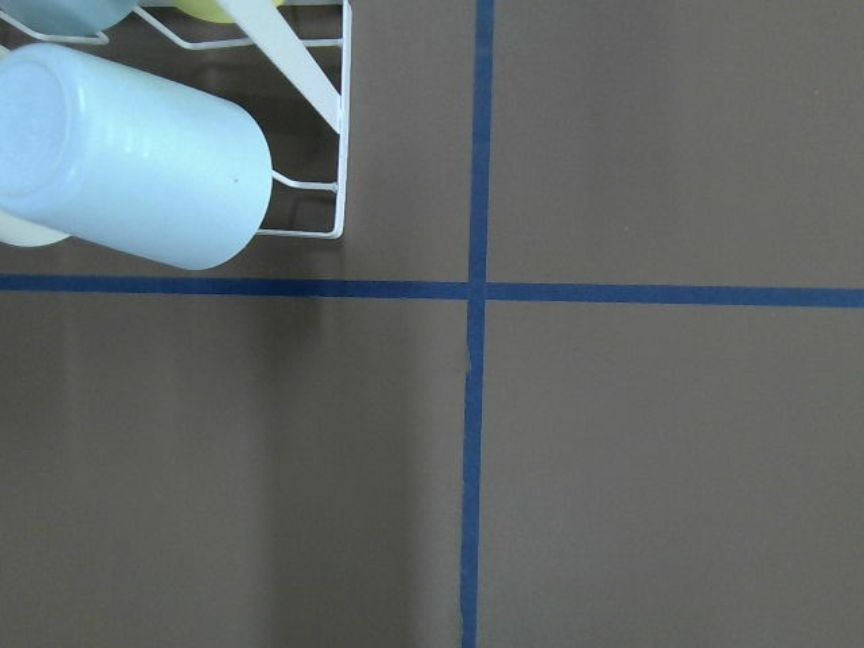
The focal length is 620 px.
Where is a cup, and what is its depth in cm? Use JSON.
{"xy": [130, 161], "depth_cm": 20.3}
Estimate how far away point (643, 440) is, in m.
0.339
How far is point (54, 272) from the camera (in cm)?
36.6
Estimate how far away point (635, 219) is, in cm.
33.5
